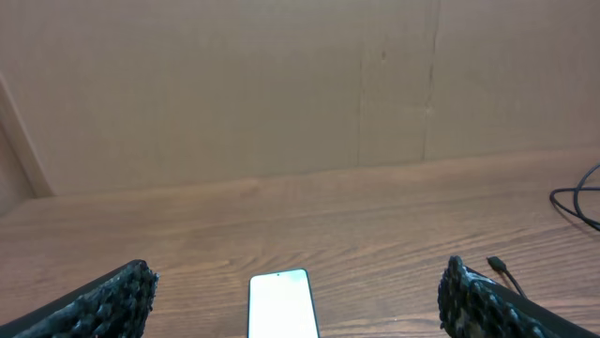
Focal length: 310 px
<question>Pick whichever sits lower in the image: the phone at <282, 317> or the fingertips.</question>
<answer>The phone at <282, 317></answer>
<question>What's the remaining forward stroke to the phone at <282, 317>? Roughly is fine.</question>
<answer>0.16 m</answer>
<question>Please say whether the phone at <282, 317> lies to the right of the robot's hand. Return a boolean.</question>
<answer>False</answer>
